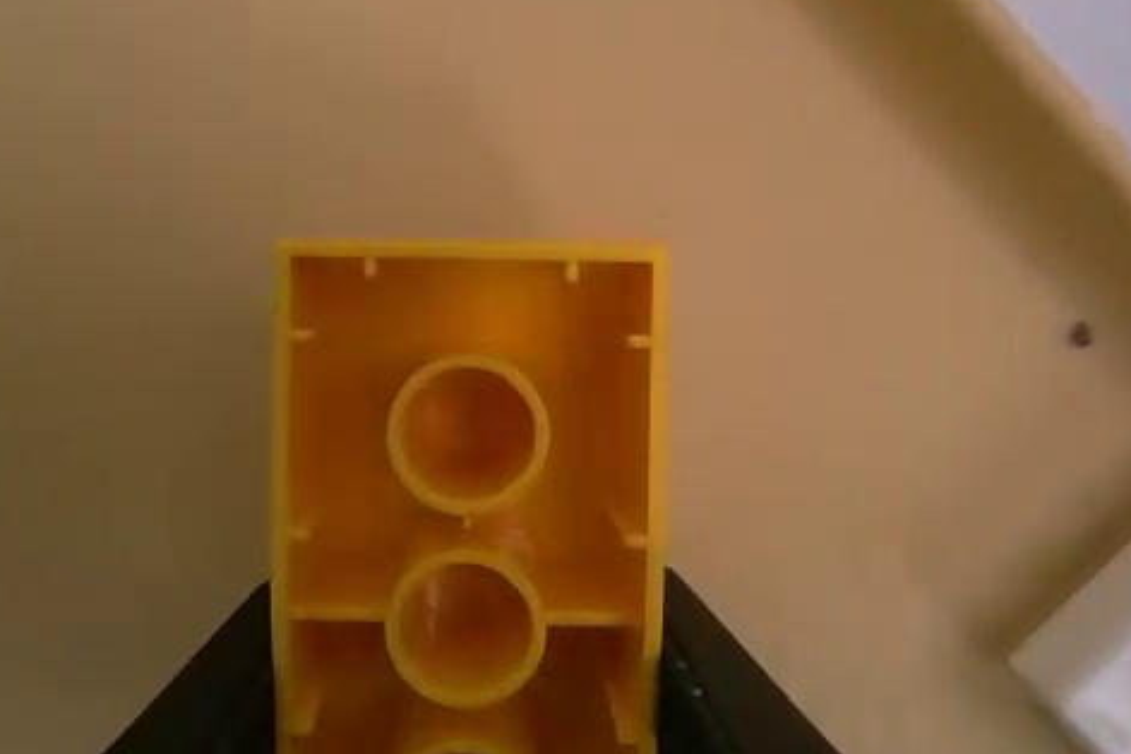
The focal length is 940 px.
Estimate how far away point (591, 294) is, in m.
0.081
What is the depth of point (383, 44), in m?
0.100
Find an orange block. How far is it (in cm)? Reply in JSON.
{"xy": [471, 481], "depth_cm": 8.0}
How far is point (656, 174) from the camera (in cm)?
9.9
